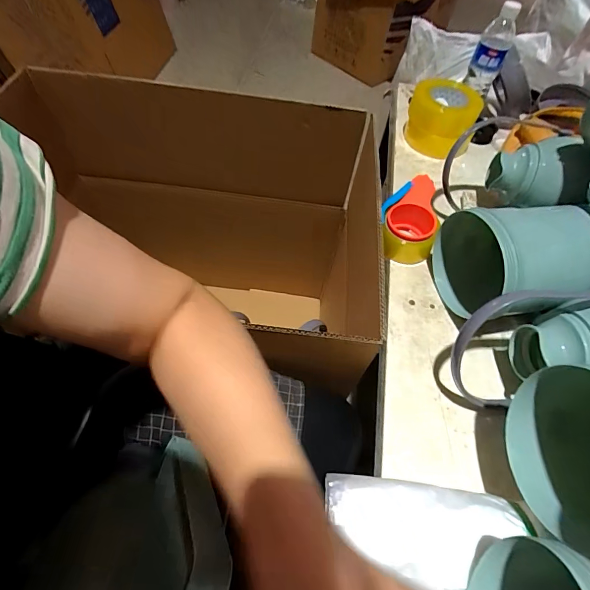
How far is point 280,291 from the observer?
4.160 ft

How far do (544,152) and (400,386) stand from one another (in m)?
0.466

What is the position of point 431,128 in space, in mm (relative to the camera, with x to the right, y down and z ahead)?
(291, -355, 790)

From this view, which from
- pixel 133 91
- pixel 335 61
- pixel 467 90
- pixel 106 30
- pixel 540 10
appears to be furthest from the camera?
pixel 335 61

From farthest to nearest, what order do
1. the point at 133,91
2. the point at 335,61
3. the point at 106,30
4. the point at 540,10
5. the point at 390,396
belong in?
the point at 335,61
the point at 540,10
the point at 106,30
the point at 133,91
the point at 390,396

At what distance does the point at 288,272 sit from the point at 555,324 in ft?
2.741

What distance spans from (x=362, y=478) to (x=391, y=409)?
0.113m

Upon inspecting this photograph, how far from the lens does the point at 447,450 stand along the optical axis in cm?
46.4

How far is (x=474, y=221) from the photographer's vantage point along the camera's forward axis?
1.860 feet

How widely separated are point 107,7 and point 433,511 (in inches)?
81.72

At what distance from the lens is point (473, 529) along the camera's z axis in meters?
0.358

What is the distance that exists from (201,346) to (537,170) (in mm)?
625

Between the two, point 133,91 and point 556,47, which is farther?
point 556,47

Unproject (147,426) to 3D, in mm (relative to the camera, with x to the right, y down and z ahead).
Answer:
(-172, 153, 432)

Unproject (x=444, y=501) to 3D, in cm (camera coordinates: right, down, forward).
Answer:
(15.2, 20.9, 37.6)

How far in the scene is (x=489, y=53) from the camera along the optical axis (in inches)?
29.40

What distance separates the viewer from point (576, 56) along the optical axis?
44.04 inches

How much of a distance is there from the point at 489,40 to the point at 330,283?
0.719 metres

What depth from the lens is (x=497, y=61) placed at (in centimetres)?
76.2

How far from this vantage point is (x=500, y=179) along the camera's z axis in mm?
635

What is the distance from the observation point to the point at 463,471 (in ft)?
1.485

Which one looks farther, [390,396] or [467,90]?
[467,90]
